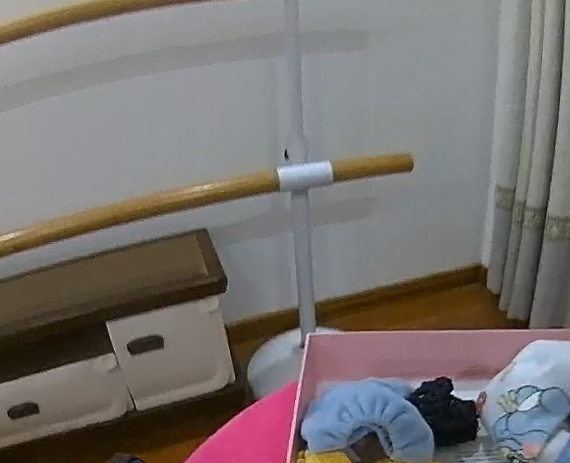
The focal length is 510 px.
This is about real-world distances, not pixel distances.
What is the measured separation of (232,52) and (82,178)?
538mm

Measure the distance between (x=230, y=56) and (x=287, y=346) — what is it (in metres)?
0.864

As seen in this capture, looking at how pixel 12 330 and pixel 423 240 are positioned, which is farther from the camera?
pixel 423 240

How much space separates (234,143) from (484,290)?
108.6 centimetres

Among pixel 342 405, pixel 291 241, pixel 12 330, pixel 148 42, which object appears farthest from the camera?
pixel 291 241

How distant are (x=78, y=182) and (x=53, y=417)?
0.642m

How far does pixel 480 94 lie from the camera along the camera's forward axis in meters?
1.659

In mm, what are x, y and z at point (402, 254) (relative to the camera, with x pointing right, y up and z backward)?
(423, -79, -1825)

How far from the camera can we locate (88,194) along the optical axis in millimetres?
1397

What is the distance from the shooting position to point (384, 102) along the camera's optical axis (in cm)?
157.5

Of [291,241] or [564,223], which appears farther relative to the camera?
[291,241]

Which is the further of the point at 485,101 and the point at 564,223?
the point at 485,101

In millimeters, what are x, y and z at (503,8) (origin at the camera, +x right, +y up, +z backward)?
(643, 729, -1400)

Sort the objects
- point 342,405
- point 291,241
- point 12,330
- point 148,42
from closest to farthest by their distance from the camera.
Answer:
point 342,405
point 12,330
point 148,42
point 291,241

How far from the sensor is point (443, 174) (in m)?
1.747

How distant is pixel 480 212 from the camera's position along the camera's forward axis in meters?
1.861

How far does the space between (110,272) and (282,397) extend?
99.7 centimetres

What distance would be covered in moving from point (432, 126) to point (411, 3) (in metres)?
0.427

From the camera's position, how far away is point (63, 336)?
122.9cm

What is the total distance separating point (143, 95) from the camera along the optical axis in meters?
1.346

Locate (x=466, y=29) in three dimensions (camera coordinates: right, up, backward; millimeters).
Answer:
(570, 695, -1546)

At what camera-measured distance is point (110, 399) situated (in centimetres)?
125.4

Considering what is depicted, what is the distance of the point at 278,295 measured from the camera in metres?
1.702
